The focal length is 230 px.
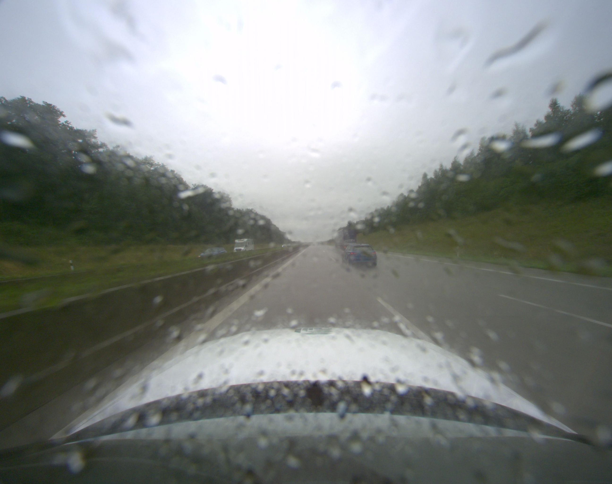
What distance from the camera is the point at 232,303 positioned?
5782 millimetres

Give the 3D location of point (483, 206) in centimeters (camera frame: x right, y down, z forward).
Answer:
(2667, -514, 3515)

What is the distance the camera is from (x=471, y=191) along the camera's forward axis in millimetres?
38618

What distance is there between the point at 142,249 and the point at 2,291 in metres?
41.0

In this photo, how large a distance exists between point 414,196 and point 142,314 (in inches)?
2640

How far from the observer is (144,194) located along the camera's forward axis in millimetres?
53350

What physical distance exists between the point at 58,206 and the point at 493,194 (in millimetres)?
73060

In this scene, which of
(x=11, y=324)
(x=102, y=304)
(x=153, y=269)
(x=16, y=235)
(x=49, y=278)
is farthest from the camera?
(x=16, y=235)

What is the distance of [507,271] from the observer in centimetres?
1121

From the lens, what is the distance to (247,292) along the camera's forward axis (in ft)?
23.5

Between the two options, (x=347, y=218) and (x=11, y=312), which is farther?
(x=347, y=218)

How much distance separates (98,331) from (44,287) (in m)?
2.46

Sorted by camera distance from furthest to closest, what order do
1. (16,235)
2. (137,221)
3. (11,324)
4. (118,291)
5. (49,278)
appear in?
(137,221)
(16,235)
(49,278)
(118,291)
(11,324)

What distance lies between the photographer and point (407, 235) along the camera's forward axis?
49.7 meters

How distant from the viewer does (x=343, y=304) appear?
5614 mm

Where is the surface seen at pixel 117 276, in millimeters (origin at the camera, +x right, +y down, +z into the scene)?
(-4660, 852, 5530)

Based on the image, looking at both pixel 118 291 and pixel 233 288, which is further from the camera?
pixel 233 288

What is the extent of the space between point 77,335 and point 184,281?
2.22m

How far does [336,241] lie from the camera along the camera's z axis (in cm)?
4367

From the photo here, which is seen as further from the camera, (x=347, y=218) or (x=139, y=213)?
(x=139, y=213)

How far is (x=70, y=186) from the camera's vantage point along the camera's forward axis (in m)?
41.9

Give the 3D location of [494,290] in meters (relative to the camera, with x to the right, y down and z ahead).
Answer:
(5.55, 1.48, 6.89)

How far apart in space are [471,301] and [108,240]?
187 feet
